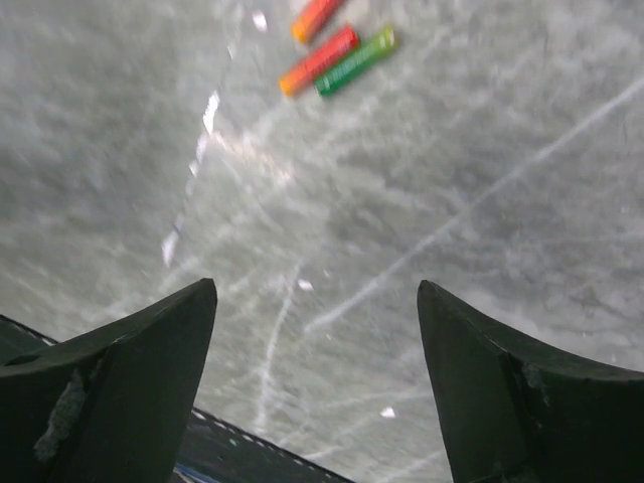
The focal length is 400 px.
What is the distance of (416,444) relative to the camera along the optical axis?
0.889ft

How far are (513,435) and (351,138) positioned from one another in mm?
162

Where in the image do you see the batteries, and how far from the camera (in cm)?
[337,55], 18.4 cm

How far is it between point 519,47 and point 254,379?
0.817 ft

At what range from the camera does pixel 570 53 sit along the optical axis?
0.175 metres

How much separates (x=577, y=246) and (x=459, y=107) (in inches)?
3.79

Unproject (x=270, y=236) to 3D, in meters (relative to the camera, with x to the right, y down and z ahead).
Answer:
(-0.034, -0.001, 0.231)

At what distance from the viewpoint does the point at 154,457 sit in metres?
0.097

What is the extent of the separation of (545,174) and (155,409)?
19.5cm

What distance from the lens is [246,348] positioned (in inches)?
10.37

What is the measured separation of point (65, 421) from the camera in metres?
0.066

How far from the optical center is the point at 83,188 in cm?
23.9

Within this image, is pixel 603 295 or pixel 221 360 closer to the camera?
pixel 603 295

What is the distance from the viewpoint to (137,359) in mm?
88

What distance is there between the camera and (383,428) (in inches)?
10.63

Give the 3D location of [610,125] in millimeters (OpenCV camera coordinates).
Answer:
(132, -53, 183)

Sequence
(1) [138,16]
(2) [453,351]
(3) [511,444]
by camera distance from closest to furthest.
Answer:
(3) [511,444] → (2) [453,351] → (1) [138,16]

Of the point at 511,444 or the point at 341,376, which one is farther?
the point at 341,376
